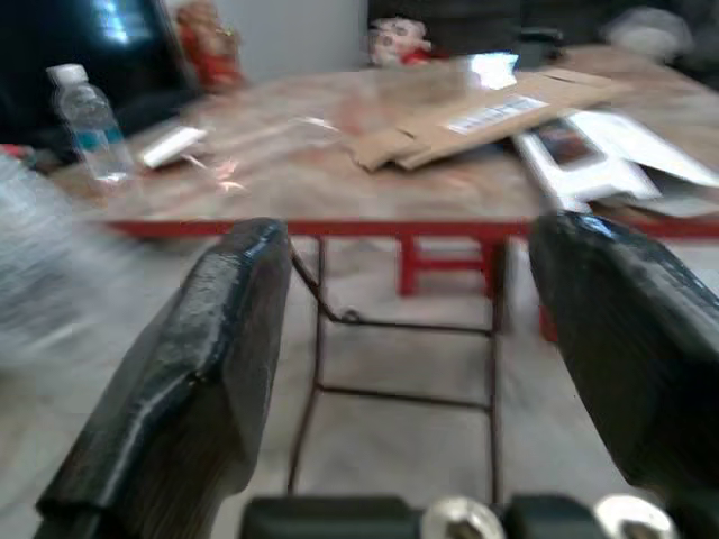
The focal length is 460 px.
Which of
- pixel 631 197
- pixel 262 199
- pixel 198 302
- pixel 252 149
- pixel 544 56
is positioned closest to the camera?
pixel 198 302

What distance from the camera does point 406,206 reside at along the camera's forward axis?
40.3 centimetres

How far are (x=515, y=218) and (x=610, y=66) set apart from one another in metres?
0.61

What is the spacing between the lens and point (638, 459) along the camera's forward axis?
0.221 feet

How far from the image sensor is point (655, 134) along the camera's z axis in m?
0.47

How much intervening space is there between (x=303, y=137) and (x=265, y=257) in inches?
23.70

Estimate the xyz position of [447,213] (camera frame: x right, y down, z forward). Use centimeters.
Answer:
(7.6, -4.2, 38.0)

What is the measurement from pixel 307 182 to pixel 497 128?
0.20 meters

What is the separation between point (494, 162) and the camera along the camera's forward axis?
1.519 ft

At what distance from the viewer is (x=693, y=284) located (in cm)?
6.3

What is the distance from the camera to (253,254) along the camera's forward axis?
74 mm

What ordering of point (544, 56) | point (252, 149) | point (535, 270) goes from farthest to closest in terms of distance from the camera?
point (544, 56) → point (252, 149) → point (535, 270)

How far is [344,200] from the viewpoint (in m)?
0.43

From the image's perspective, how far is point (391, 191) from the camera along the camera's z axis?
1.423 ft

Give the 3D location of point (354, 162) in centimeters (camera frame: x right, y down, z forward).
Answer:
(-0.3, -11.6, 51.8)

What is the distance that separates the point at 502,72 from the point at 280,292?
2.920 ft

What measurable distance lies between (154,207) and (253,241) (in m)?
0.47

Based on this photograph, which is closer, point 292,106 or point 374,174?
point 374,174

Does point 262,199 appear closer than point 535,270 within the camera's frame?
No

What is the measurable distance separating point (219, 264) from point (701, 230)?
0.37 meters

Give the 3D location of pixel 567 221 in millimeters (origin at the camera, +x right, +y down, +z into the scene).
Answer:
(40, -8, 85)

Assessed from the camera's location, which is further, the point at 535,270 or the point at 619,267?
the point at 535,270

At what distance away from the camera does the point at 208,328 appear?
5.9cm
